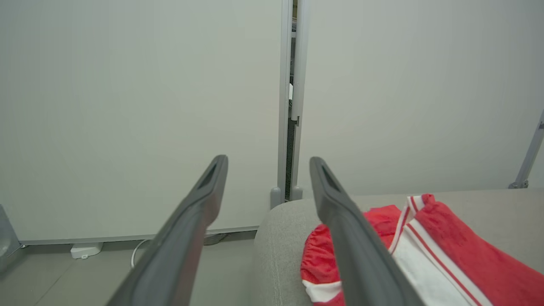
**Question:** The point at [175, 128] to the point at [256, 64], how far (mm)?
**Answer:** 314

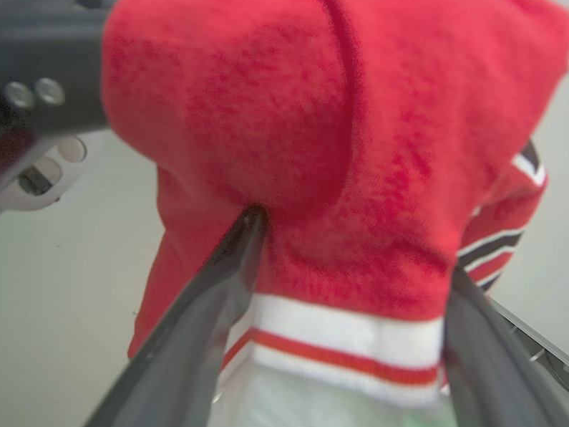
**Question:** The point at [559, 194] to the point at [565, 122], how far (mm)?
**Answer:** 116

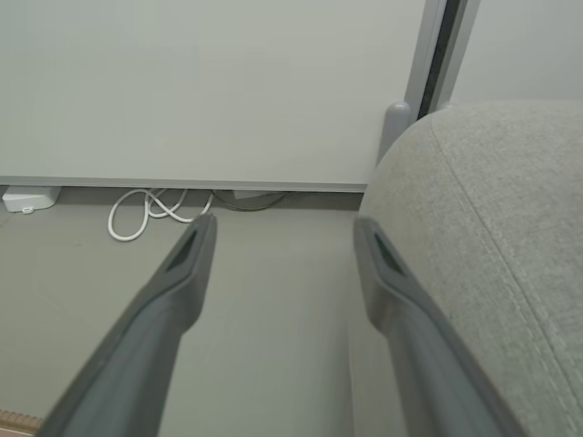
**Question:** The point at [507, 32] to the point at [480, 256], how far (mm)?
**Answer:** 489

